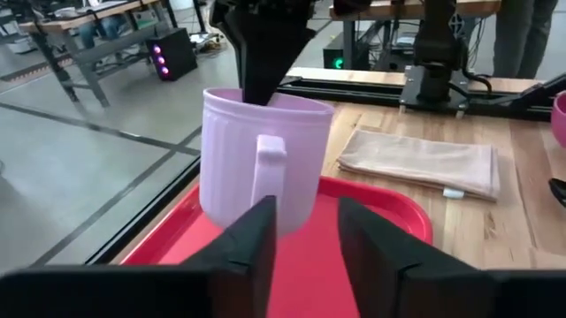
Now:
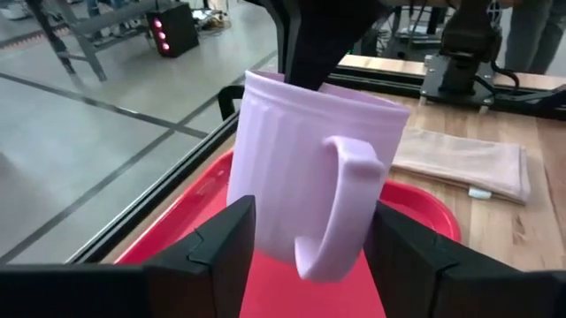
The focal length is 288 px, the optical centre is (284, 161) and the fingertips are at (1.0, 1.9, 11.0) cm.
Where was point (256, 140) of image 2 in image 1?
[211, 148]
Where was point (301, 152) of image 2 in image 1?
[244, 155]
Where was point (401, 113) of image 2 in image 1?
[321, 115]
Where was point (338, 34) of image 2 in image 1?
[280, 54]
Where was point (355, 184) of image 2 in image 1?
[269, 168]
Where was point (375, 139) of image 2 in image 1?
[302, 138]
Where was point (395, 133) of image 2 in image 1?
[321, 133]
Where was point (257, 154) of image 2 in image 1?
[213, 161]
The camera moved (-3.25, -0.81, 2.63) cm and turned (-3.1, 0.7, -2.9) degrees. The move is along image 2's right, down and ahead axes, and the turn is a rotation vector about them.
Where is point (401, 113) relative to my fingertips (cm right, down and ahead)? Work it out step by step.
Match in image 1: (321, 115)
Lens distortion: small
Corrected for the turn = (321, 115) rotated by (3.1, -0.7, 2.9) degrees = (320, 101)
Shift in x = 320 - 401 = -81 px
Pixels from centre = 320 - 284 = 36 px
Depth = (focal length · move right - pixels from centre · move ahead) / shift = (288 · (-3.25) - 36 · 2.63) / (-81) = (-936 - 94.68) / (-81) = -1030.68 / (-81) = 12.7 cm
Right of the camera = (x - centre x) · depth / focal length = (401 - 284) · 12.7 / 288 = 5.2 cm
Down from the camera = (y - centre y) · depth / focal length = (113 - 161) · 12.7 / 288 = -2.1 cm
Offset = (right, down, depth) - fingertips = (5.2, -2.1, 12.7) - (1.0, 1.9, 11.0) = (4.2, -4.0, 1.7) cm
Between the fingers? no
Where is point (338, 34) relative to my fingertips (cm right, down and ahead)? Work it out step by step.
Match in image 1: (280, 54)
Lens distortion: small
Corrected for the turn = (280, 54) rotated by (3.1, -0.7, 2.9) degrees = (282, 36)
Shift in x = 282 - 338 = -56 px
Pixels from centre = 282 - 284 = -2 px
Depth = (focal length · move right - pixels from centre · move ahead) / shift = (288 · (-3.25) - (-2) · 2.63) / (-56) = (-936 - (-5.26)) / (-56) = -930.74 / (-56) = 16.6 cm
Right of the camera = (x - centre x) · depth / focal length = (338 - 284) · 16.6 / 288 = 3.1 cm
Down from the camera = (y - centre y) · depth / focal length = (34 - 161) · 16.6 / 288 = -7.3 cm
Offset = (right, down, depth) - fingertips = (3.1, -7.3, 16.6) - (1.0, 1.9, 11.0) = (2.1, -9.2, 5.6) cm
Between the fingers? no
